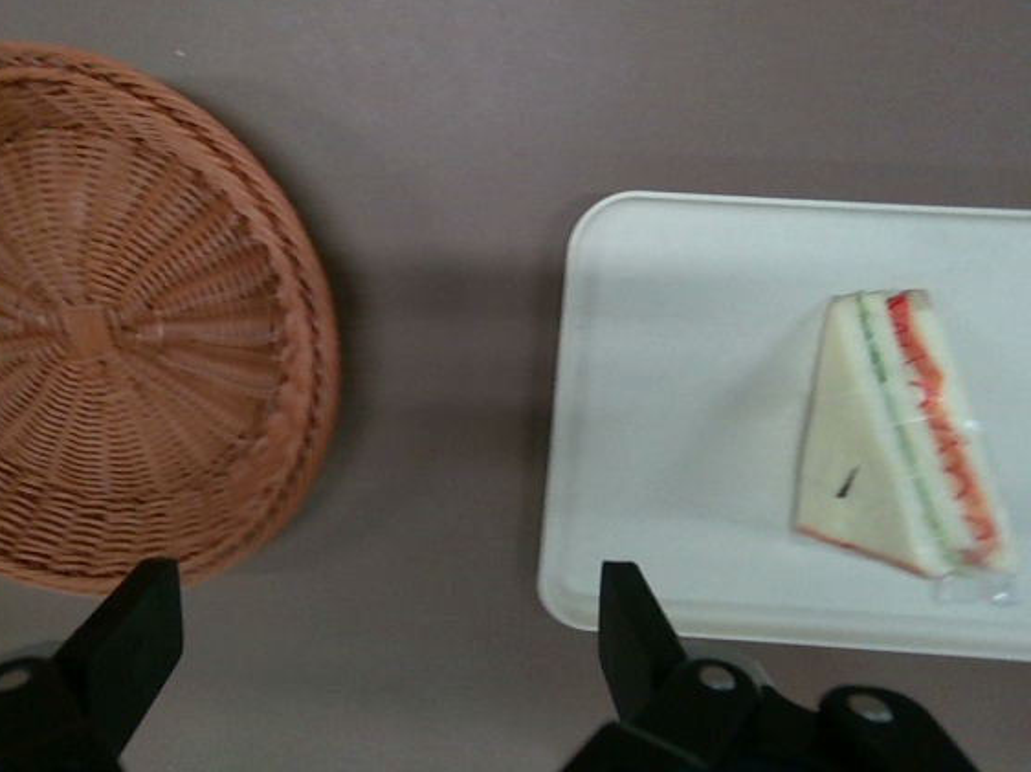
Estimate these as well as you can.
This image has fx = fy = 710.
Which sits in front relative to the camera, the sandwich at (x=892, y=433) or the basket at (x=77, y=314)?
The sandwich.
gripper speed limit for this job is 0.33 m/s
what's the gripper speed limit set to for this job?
0.33 m/s
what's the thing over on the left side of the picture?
it's a round reddish-brown woven basket.
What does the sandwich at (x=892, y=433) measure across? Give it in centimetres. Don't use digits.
Nine centimetres.
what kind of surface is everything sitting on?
a plain grayish-brown flat surface
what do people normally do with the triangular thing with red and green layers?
eat it as a snack or meal
